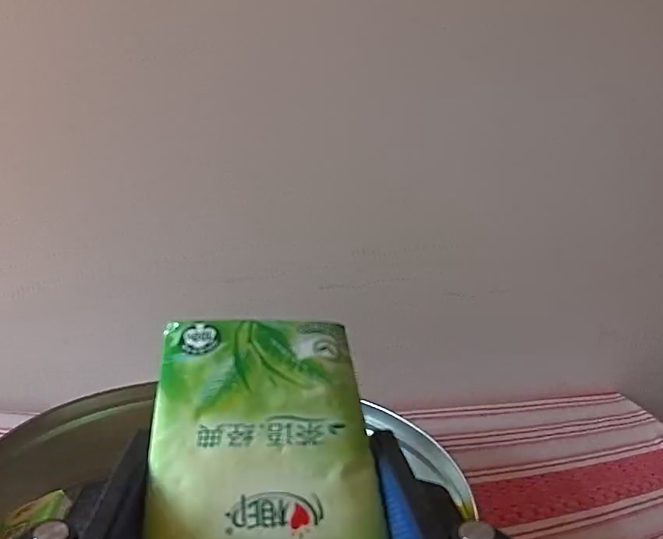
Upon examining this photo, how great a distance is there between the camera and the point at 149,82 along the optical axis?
33.7cm

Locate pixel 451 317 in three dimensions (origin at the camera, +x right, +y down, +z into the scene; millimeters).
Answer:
(108, 41, 418)

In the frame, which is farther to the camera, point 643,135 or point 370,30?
point 643,135

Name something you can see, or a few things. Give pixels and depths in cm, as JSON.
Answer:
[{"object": "open tin", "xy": [26, 451], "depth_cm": 22.5}, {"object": "green tissue pack", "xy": [264, 451], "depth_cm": 9.6}]

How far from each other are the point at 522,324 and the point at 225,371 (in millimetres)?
386

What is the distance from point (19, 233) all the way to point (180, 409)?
0.339 metres

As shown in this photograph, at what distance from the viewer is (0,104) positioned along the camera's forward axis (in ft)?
1.039

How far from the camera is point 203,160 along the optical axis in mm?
357

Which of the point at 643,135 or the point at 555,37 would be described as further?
the point at 643,135

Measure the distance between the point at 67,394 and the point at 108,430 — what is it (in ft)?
0.424

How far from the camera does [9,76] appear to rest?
31.3 centimetres

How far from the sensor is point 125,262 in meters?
0.363

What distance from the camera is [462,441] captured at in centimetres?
37.6

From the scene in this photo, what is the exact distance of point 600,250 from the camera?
0.434 m

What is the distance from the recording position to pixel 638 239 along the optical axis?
1.447ft

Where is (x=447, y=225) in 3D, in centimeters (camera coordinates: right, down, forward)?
(9.9, -3.8, 40.0)

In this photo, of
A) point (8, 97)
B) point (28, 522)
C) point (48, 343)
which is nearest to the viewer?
point (28, 522)

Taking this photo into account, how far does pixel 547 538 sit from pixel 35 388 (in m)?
0.440
